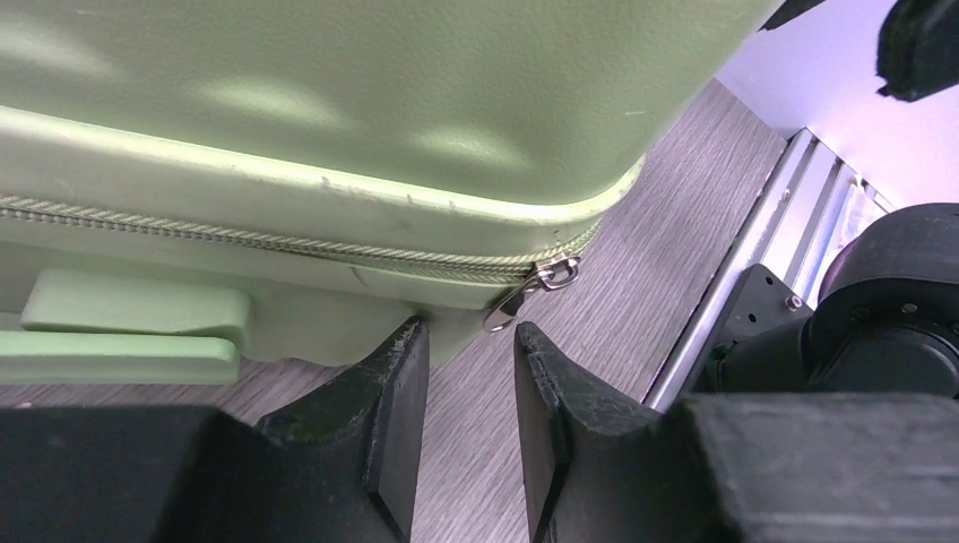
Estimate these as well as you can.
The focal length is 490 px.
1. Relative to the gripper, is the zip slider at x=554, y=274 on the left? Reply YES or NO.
NO
